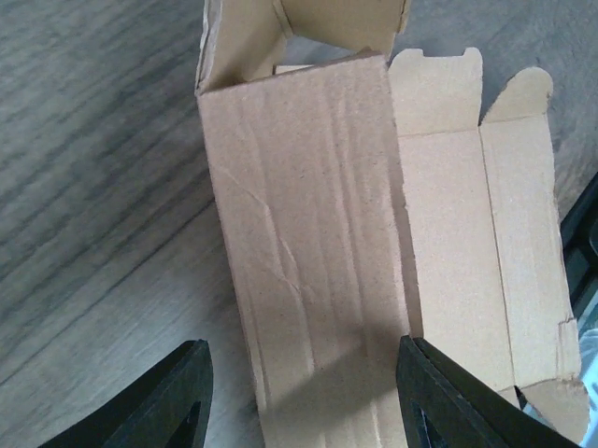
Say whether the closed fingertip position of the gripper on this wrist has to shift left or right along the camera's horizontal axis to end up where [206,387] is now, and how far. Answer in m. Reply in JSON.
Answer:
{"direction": "left", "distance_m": 0.024}

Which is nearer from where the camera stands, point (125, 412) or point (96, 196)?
point (125, 412)

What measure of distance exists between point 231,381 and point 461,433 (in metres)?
0.141

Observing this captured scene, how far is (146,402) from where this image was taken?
0.199 feet

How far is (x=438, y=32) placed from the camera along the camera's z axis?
0.228 metres

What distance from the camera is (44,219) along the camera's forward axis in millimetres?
152

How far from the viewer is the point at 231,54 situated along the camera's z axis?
0.351ft

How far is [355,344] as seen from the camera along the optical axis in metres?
0.098

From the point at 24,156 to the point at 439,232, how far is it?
0.680ft

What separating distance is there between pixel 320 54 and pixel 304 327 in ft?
0.516

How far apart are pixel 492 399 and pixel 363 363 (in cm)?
4.2

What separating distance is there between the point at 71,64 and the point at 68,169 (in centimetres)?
4.5

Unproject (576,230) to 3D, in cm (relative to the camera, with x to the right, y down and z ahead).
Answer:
(20.4, 0.2, 27.0)

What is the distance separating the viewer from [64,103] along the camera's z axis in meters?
0.155

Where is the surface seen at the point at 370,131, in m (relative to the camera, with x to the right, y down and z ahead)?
(0.017, -0.024, 0.091)

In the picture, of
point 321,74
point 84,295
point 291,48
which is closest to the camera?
point 321,74

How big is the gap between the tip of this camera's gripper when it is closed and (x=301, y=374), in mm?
8

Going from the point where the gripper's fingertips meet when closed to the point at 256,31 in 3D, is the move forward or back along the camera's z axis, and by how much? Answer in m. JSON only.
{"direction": "forward", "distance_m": 0.027}

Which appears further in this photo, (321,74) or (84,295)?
(84,295)

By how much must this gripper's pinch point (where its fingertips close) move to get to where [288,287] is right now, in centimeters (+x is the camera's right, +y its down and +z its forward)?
(-0.4, -1.9, 0.2)

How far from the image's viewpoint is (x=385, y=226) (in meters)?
0.094

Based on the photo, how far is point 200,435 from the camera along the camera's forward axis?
8.4 centimetres

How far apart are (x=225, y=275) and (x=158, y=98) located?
0.089 meters

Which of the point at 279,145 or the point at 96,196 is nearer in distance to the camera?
the point at 279,145

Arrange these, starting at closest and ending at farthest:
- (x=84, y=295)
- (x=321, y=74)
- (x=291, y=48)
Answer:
(x=321, y=74)
(x=84, y=295)
(x=291, y=48)

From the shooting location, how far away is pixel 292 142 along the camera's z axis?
0.093m

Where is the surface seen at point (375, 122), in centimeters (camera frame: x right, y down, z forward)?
(1.8, -2.6, 9.1)
